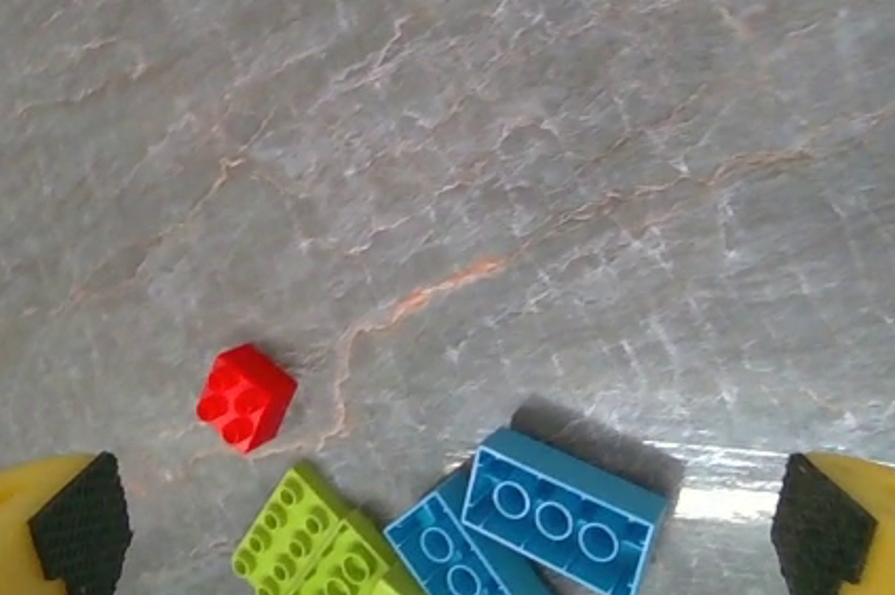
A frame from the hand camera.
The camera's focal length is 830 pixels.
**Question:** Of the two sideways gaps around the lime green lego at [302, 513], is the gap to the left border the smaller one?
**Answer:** yes

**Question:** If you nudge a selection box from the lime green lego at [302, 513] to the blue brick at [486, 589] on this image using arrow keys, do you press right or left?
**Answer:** right

